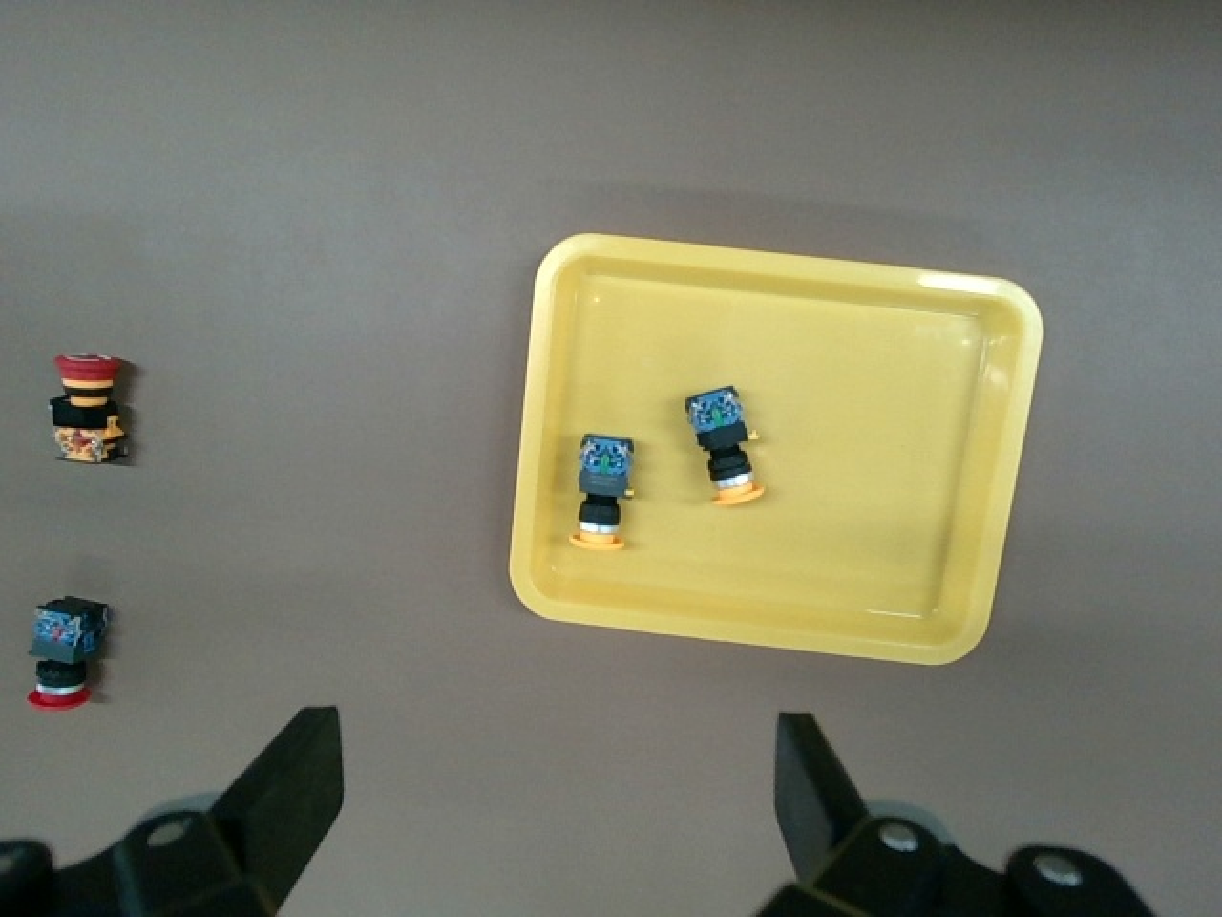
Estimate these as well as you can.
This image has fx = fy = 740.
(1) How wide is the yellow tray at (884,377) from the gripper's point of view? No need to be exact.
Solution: 13 inches
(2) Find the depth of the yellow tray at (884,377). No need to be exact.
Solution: 20 inches
